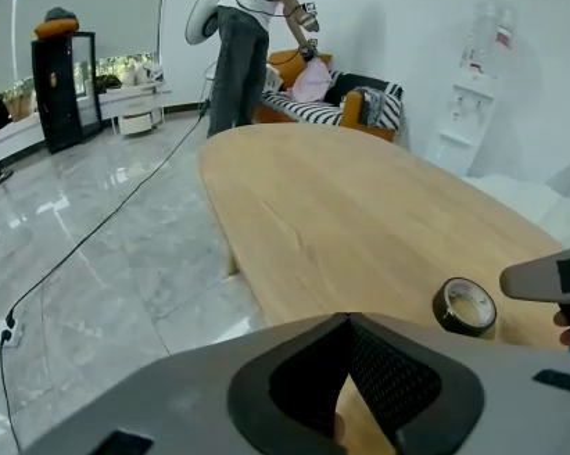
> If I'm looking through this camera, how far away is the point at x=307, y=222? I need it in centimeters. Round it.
23
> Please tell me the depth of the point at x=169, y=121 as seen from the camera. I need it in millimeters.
2067
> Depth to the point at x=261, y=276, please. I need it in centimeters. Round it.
18
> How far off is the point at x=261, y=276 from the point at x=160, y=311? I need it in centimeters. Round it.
58
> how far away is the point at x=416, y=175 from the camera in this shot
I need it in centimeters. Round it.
35
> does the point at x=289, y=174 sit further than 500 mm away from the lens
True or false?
false
